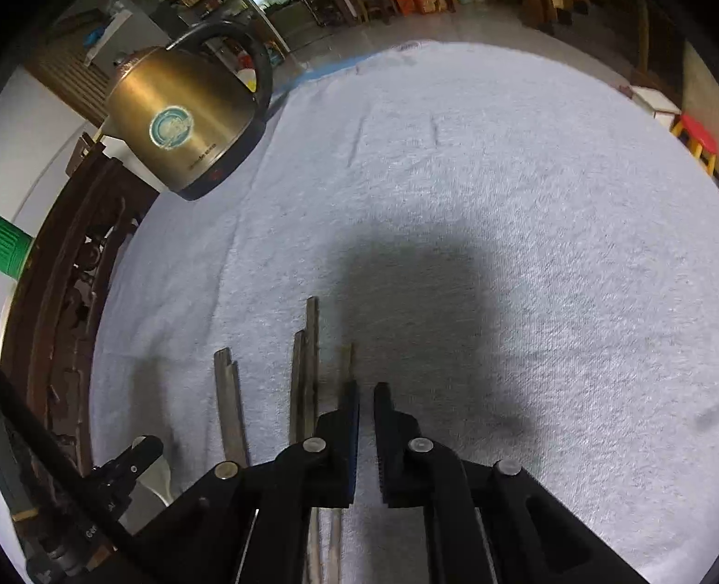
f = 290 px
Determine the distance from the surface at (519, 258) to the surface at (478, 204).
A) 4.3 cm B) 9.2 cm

A)

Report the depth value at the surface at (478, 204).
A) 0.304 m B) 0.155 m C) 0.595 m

B)

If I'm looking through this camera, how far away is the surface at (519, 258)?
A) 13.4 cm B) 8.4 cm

A)

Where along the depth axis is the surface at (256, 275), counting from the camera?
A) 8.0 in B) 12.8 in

A)

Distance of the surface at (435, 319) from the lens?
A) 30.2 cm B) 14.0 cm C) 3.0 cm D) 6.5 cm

B)

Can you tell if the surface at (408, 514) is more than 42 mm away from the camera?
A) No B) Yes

B)

